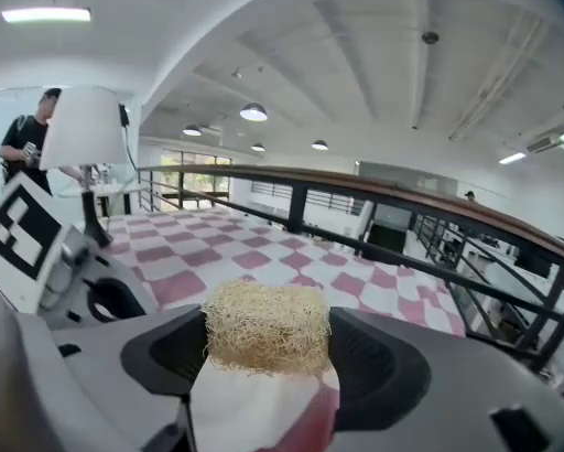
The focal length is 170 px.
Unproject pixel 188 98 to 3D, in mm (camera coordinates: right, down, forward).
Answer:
(-2823, -3951, 3944)

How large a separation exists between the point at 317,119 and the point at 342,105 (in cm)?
124.9

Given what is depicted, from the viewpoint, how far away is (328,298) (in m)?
0.28

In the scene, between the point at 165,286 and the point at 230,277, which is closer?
the point at 165,286

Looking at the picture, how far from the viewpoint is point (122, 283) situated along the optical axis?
129 millimetres

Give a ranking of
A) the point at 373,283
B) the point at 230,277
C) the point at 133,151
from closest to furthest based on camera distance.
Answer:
the point at 230,277 → the point at 373,283 → the point at 133,151

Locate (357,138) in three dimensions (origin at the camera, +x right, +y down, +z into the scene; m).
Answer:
(2.708, -3.113, 5.283)

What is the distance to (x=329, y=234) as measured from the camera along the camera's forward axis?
25.99 inches

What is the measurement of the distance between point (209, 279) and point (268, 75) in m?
4.68

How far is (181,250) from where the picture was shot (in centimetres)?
36.4

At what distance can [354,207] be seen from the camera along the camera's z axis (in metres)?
6.22

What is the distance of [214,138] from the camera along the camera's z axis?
5.61m

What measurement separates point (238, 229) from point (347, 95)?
16.788ft

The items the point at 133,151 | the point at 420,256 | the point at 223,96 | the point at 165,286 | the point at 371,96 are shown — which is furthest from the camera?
the point at 223,96

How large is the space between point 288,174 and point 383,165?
620.0cm

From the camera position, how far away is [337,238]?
641 millimetres

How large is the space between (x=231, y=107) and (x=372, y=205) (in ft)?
18.95

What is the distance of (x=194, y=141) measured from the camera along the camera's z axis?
17.027ft

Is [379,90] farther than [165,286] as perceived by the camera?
Yes

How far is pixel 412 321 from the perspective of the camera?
22.4cm

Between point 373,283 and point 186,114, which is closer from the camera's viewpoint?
point 373,283

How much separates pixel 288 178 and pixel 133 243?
23.55 inches

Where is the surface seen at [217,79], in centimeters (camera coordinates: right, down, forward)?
(-153.9, -360.4, 313.0)
